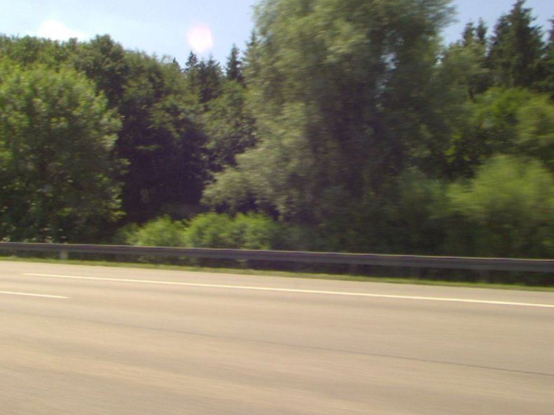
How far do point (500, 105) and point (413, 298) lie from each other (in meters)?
31.7

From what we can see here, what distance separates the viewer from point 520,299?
1351 centimetres

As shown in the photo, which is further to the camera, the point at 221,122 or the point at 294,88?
the point at 221,122

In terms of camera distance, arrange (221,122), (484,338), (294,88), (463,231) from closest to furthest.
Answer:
(484,338) < (463,231) < (294,88) < (221,122)

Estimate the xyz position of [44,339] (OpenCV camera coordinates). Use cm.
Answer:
(-293, 160, 768)

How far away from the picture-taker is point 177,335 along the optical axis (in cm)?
796

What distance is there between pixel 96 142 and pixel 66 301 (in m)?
25.8

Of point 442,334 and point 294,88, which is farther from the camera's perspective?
point 294,88

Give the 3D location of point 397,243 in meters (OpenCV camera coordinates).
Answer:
(4.68, 1.37, 24.31)

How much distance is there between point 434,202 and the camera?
76.8 ft

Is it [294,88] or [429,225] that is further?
[294,88]

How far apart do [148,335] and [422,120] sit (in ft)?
87.1

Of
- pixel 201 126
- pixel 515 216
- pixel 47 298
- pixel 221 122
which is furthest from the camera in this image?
pixel 201 126

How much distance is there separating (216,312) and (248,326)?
160 cm

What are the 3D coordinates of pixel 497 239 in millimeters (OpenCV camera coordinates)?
(7913, 1137, 22585)

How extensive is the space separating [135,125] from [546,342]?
45.9 meters

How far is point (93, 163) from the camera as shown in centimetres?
3344

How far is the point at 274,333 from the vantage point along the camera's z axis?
8.20 metres

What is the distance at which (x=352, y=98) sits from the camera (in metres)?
27.7

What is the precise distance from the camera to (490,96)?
1860 inches

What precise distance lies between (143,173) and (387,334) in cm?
4405

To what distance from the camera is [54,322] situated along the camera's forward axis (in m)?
9.03

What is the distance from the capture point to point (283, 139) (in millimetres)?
27732
